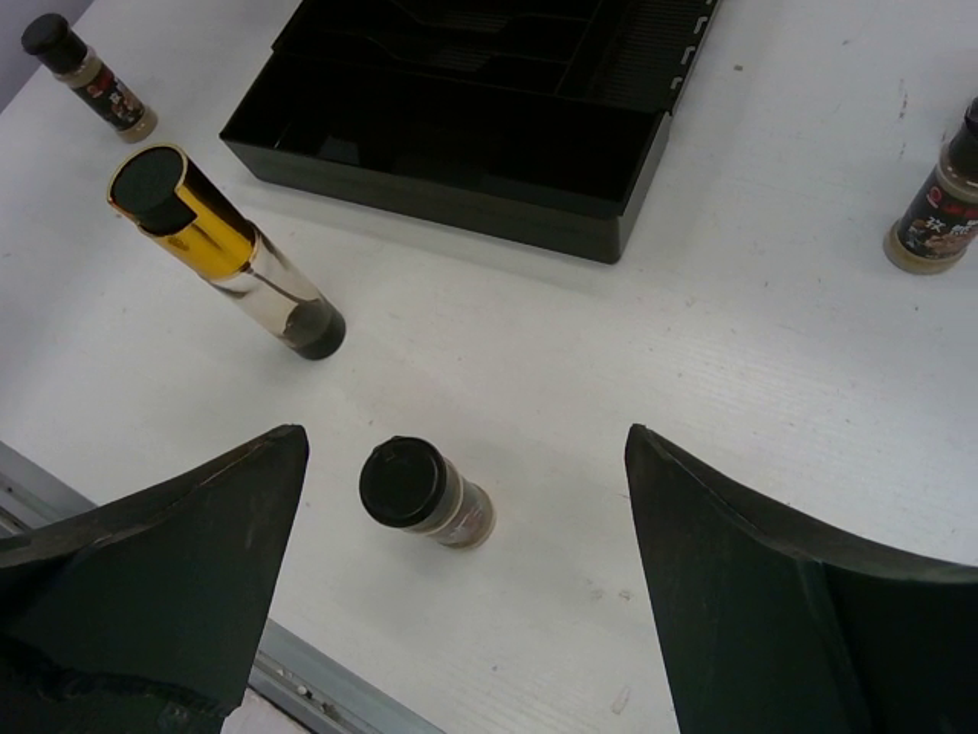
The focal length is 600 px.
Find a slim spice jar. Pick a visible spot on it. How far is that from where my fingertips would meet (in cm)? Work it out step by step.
Where the fingertips would meet: pixel (464, 443), depth ≈ 14.9 cm
Slim spice jar: pixel (49, 38), depth ≈ 47.3 cm
Ahead = object depth − fingertip depth = 47.3 − 14.9 = 32.4 cm
Right of the fingertips ≈ -34.5 cm
Down from the fingertips ≈ -28.6 cm
Distance = √(ahead² + right² + down²) = √(32.4² + (-34.5)² + (-28.6)²) = 55.3 cm
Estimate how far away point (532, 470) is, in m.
0.359
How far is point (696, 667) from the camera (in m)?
0.103
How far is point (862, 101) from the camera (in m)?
0.401
